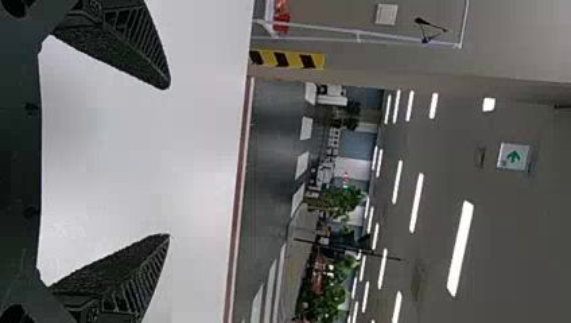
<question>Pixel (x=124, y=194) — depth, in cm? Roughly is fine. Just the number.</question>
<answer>29</answer>
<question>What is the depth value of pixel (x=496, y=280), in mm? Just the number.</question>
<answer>2925</answer>
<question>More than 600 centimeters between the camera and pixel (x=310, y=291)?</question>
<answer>Yes.</answer>
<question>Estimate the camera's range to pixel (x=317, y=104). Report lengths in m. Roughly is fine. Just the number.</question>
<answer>8.65</answer>
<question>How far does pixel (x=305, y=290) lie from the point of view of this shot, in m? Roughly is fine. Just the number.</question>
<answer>9.26</answer>
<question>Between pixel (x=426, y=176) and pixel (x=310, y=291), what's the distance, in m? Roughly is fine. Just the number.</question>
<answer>5.49</answer>
